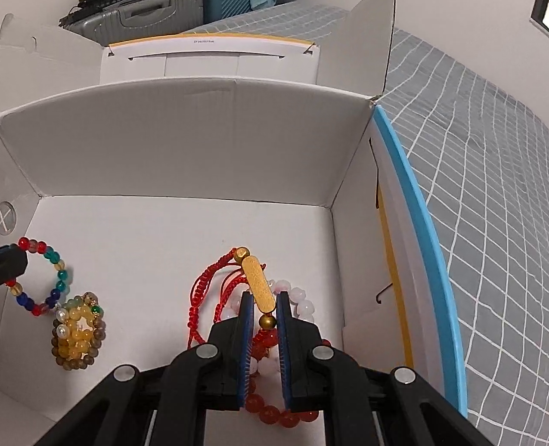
Q1. Out of pixel (203, 377) and pixel (249, 116), which one is the farther away?
A1. pixel (249, 116)

Q2. Need depth of pixel (235, 150) from the camera. Report lengths in cm.
A2. 19.5

Q3. Is pixel (138, 365) at less than 37cm from the camera? Reply YES or NO.
A3. YES

Q4. Next, the distance between pixel (235, 150) and pixel (203, 377). Report lengths in cm.
A4. 16.4

Q5. Checking: how far is pixel (79, 223) from my camera right now (cm)?
A5. 20.9

